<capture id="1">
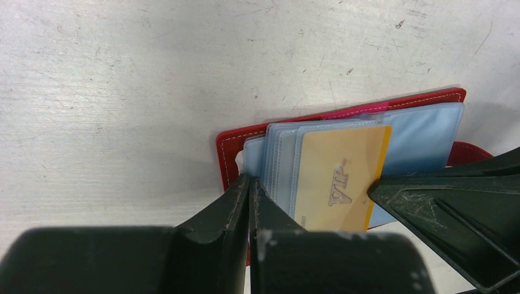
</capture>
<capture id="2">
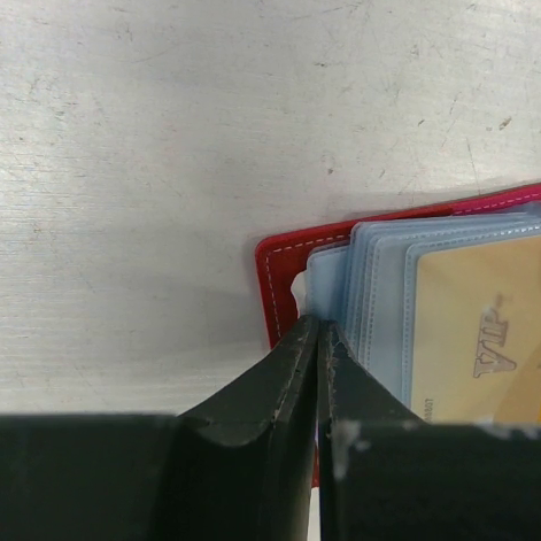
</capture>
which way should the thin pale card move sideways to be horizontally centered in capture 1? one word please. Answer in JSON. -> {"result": "left"}
